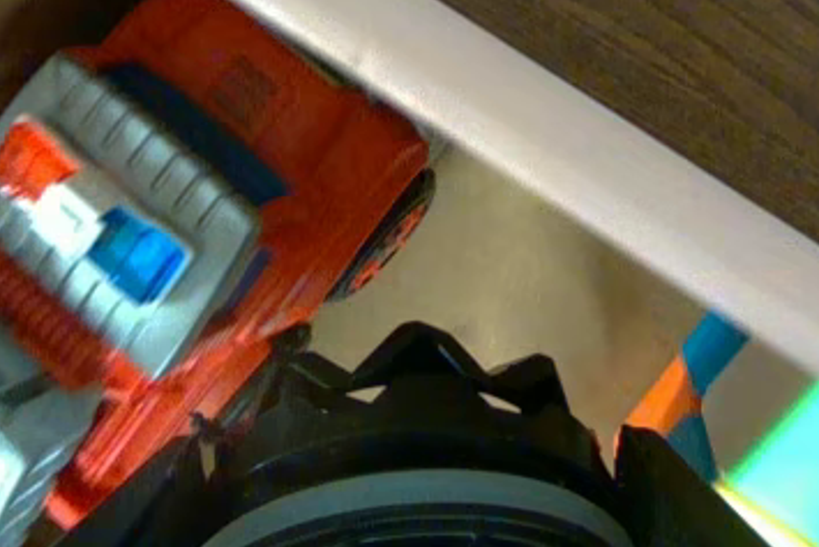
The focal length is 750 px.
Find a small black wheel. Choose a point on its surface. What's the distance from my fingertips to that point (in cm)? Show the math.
Where the fingertips would meet: at (383, 477), depth ≈ 9.5 cm
Small black wheel: at (384, 243), depth ≈ 14.2 cm
Forward = object depth - fingertip depth = 14.2 - 9.5 = 4.7 cm
Right of the fingertips ≈ 0.0 cm
Down from the fingertips ≈ -2.7 cm
Distance = √(forward² + right² + down²) = √(4.7² + 0.0² + (-2.7)²) = 5.4 cm
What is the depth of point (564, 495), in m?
0.080
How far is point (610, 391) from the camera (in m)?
0.158
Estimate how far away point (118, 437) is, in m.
0.120
